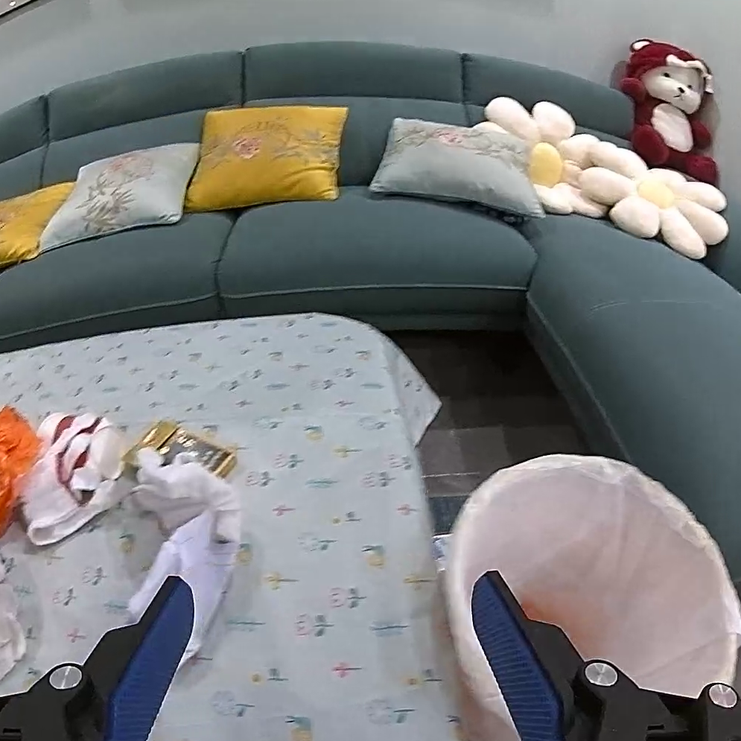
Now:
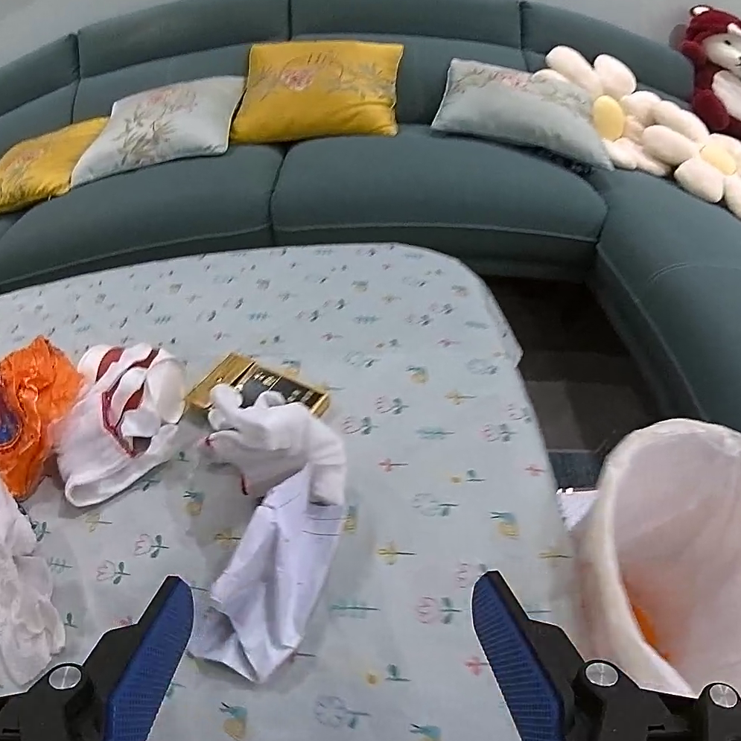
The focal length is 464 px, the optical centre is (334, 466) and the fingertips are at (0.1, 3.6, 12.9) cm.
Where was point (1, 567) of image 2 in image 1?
out of view
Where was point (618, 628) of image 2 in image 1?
[463, 641]
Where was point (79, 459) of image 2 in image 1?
[39, 507]
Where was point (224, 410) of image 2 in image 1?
[144, 469]
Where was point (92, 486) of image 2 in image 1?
[49, 529]
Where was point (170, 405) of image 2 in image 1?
[111, 464]
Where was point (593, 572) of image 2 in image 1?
[448, 593]
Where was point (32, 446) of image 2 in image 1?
[1, 496]
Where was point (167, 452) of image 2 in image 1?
[107, 502]
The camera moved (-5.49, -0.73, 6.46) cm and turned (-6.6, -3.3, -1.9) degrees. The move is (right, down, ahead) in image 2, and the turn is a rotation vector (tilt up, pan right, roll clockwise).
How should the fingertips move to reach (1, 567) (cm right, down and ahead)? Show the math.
In image 1: out of view, so can't triangulate
Depth ≈ 21.1 cm
Right of the camera ≈ -19.2 cm
Down from the camera ≈ 5.8 cm
Offset = (right, down, depth) − fingertips = (-19.2, 5.8, 21.1) − (0.1, 3.6, 12.9) = (-19.3, 2.2, 8.2) cm
Between the fingers? no
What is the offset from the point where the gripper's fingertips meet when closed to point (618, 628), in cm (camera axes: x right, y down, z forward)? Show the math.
In image 1: (463, 641)
Lens distortion: too large to triangulate
Depth ≈ 18.6 cm
Right of the camera ≈ 13.9 cm
Down from the camera ≈ 7.9 cm
Offset = (right, down, depth) − fingertips = (13.9, 7.9, 18.6) − (0.1, 3.6, 12.9) = (13.8, 4.3, 5.7) cm
Between the fingers? no
